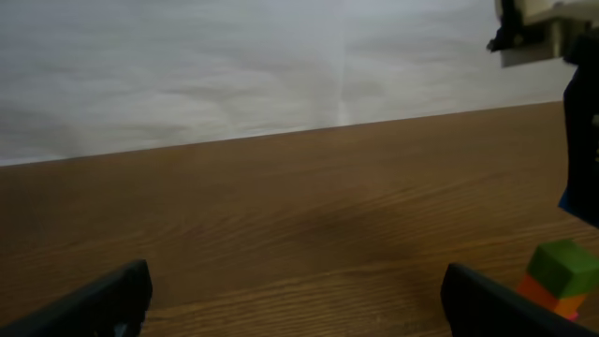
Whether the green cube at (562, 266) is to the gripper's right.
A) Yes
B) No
A
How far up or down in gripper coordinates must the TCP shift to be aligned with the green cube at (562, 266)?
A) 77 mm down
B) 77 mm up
A
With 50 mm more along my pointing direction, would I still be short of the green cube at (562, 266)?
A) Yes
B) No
A
